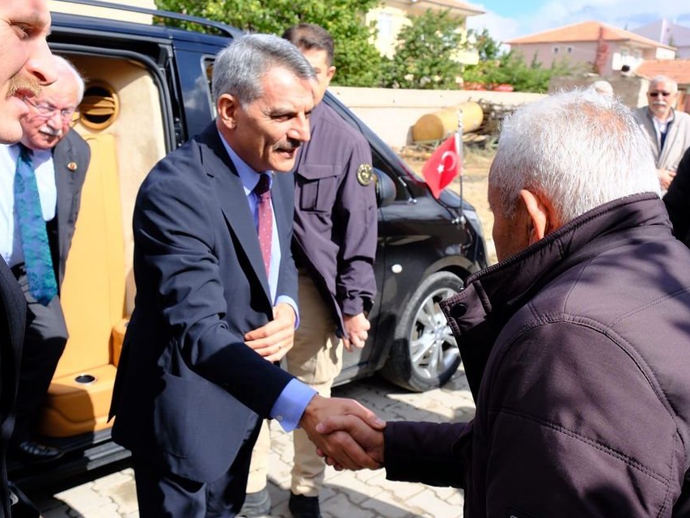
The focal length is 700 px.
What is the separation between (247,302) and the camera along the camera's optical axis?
8.25 feet

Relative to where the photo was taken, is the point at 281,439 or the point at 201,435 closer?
the point at 201,435

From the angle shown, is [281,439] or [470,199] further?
[470,199]

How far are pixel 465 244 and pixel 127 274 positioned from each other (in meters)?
2.27

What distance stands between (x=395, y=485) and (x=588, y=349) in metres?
2.89

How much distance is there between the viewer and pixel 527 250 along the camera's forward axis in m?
1.49

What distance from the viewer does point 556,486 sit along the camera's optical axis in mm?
1198

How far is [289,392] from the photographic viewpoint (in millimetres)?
2231

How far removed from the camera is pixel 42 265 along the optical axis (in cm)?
317

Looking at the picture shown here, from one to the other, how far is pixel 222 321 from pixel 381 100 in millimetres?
17717

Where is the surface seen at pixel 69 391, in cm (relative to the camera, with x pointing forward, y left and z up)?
(343, 136, -65)

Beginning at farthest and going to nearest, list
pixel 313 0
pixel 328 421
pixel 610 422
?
pixel 313 0, pixel 328 421, pixel 610 422

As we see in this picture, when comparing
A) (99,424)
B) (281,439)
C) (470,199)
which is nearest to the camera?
(99,424)

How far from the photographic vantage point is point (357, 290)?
350cm

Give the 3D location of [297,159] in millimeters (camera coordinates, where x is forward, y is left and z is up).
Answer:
(3363, 230, 478)

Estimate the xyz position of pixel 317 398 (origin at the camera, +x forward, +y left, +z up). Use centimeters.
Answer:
(226, 9, -45)

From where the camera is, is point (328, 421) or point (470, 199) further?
point (470, 199)

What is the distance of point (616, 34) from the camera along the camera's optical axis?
63516 millimetres

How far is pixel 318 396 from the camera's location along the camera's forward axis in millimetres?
2283

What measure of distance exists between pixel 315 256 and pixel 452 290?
1.82 meters

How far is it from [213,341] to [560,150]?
1244mm

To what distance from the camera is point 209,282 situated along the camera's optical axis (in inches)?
90.1

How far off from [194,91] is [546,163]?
93.7 inches
